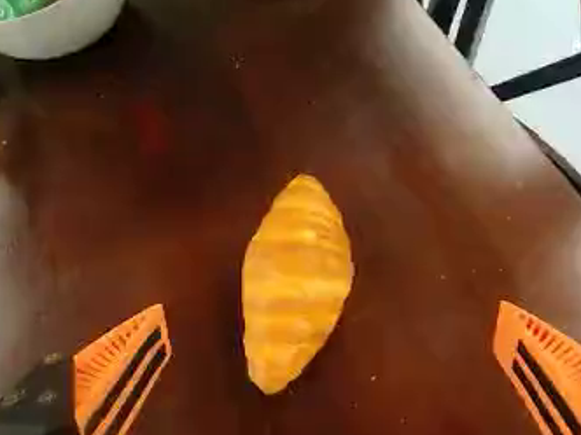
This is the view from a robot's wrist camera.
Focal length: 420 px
From the camera, how far is the worktop located at (193, 126) (millimeters)? Answer: 367 mm
Give the depth of the surface at (576, 25) relative to the camera. In millimeters, please. Answer: 1318 mm
Estimate how far the worktop located at (193, 126) lies from the croissant located at (300, 283) in the physical scene. In millimeters, please. Answer: 192 mm
Camera distance of the croissant located at (300, 283) (millimeters)? Answer: 241 mm
Looking at this photo, what's the depth of the surface at (172, 317) (millimeters)? Answer: 288 mm
